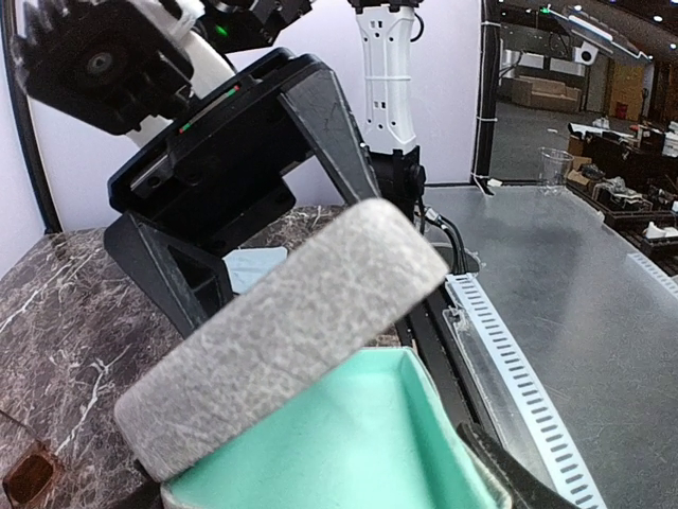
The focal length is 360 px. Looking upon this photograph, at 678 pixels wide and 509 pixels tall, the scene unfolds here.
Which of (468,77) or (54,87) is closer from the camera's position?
(54,87)

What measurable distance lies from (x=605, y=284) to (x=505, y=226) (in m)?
0.21

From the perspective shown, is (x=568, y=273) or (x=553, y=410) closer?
(x=553, y=410)

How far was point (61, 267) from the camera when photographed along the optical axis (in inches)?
20.86

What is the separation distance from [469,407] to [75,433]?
1.247ft

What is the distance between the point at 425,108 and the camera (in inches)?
26.78

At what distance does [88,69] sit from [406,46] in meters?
0.40

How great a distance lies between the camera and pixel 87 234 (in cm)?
64.1

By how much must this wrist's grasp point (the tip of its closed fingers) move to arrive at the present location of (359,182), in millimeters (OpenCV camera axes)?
(7, -77, 19)

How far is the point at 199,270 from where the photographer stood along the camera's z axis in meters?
0.16

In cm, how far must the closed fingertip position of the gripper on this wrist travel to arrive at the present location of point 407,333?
30.7

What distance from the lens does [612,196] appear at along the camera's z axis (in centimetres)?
230.2

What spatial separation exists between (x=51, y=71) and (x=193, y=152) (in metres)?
0.07

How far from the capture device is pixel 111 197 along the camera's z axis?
0.14 meters

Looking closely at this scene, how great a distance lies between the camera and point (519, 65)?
605 millimetres

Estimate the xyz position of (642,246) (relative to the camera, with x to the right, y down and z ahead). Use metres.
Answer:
(0.568, -0.017, 0.492)

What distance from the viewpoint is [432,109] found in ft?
2.23

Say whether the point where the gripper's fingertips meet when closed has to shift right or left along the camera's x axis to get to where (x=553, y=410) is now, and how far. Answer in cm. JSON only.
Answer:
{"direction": "right", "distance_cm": 20.6}

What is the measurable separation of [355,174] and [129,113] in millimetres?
77

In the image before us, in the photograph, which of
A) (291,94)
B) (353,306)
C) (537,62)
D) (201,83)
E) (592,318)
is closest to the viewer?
(353,306)

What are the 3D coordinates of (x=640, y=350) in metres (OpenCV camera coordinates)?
(0.370, 0.113, 0.314)

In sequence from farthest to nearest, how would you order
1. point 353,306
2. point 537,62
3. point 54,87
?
point 537,62 → point 54,87 → point 353,306

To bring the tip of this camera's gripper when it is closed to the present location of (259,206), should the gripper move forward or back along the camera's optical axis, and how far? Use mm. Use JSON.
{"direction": "forward", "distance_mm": 78}

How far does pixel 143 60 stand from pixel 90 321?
0.45 metres

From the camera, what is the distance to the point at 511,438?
0.26 metres

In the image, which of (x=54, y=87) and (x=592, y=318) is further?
(x=592, y=318)

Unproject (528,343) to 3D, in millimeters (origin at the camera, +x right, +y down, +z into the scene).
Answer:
(218, 96, 353)
